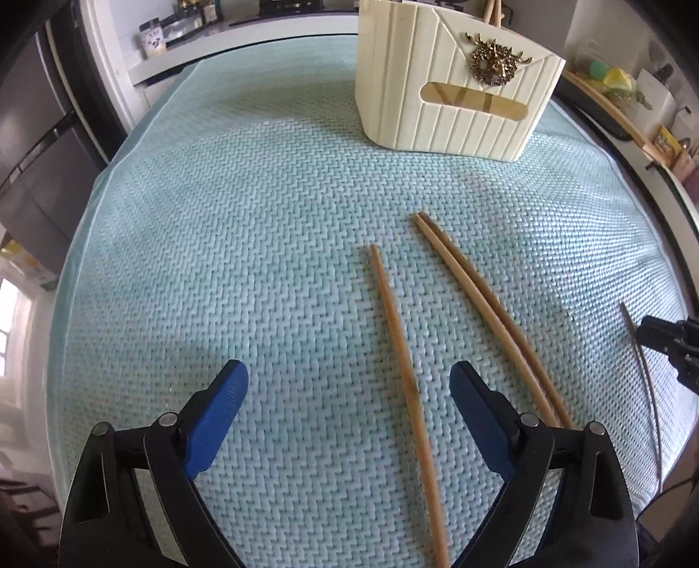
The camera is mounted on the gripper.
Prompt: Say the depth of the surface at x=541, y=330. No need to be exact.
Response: The depth is 5 inches.

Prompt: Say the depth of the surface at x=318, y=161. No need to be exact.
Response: The depth is 8 inches.

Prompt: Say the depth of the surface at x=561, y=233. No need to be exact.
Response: The depth is 7 inches.

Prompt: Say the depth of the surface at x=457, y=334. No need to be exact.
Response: The depth is 5 inches.

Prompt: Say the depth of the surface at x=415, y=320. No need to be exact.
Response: The depth is 5 inches.

